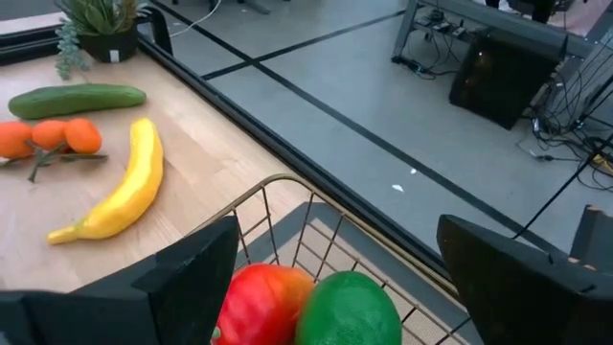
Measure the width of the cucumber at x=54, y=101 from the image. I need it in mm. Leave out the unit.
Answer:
35
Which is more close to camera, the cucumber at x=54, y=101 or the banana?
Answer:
banana
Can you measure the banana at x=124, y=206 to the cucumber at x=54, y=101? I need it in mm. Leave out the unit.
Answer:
232
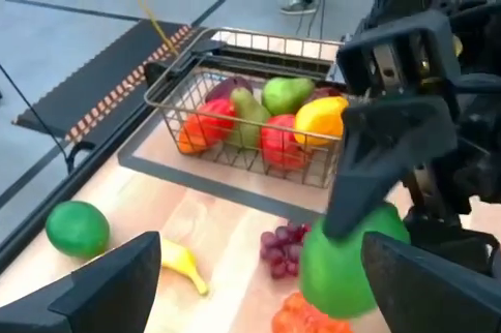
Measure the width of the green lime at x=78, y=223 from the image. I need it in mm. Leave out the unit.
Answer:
73
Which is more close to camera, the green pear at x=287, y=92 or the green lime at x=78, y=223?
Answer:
green lime
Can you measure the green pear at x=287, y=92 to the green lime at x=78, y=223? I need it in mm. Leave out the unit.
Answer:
355
